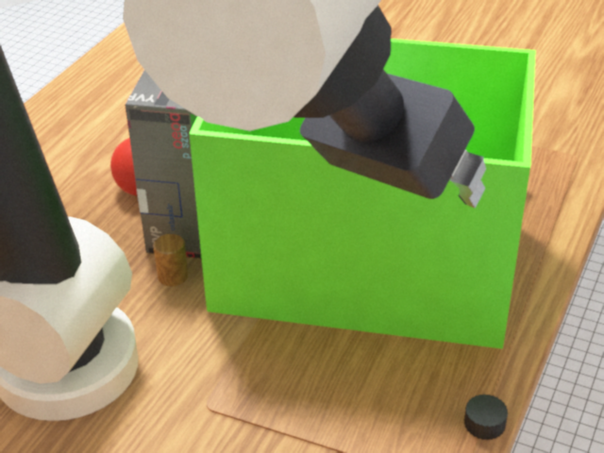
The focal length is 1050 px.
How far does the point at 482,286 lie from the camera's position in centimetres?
98.4

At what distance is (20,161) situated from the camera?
850 mm

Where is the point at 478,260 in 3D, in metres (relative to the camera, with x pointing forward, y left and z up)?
(0.965, -0.162, -0.031)

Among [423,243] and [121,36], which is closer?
[423,243]

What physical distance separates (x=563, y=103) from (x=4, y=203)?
79.5cm

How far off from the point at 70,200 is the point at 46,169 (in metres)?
0.347

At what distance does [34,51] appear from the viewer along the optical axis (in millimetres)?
2949

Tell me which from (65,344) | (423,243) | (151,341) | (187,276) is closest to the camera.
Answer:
(65,344)

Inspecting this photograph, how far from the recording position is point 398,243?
0.971 metres

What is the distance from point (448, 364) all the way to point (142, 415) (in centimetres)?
29.6

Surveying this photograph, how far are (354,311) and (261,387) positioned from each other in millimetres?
120

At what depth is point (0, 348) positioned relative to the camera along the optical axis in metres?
0.940

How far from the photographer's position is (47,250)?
895mm

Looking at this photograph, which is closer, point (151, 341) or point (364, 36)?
point (364, 36)

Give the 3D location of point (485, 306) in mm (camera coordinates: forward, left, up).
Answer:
(999, -175, -76)

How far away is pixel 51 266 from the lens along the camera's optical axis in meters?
0.902

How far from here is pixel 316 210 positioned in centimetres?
96.5
